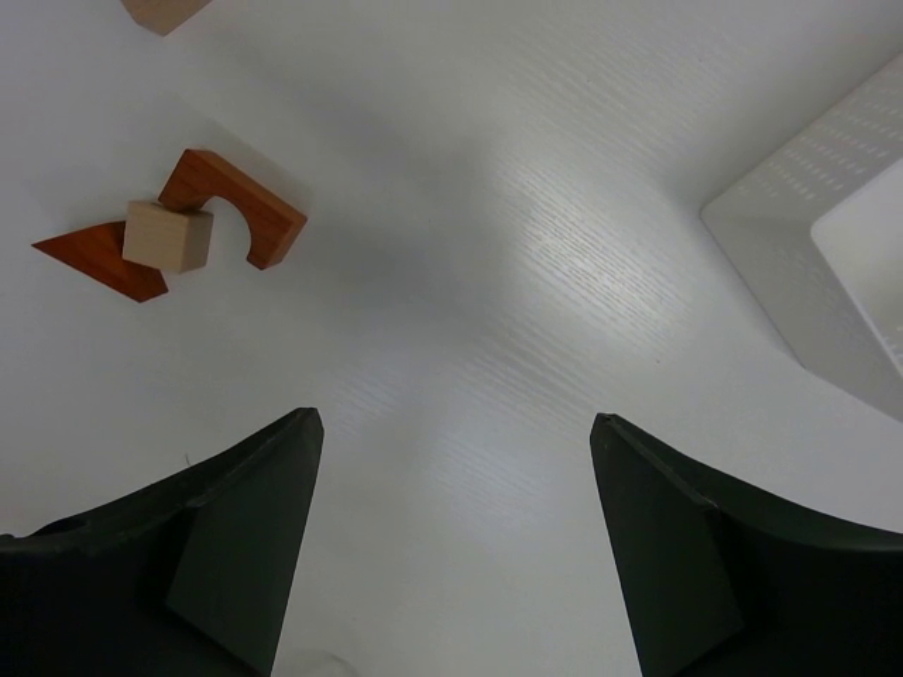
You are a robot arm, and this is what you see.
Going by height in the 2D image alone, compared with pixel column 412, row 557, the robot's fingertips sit higher.
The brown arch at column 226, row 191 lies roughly 18.6 cm from the fingertips.
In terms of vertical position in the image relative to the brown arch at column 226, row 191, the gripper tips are further down.
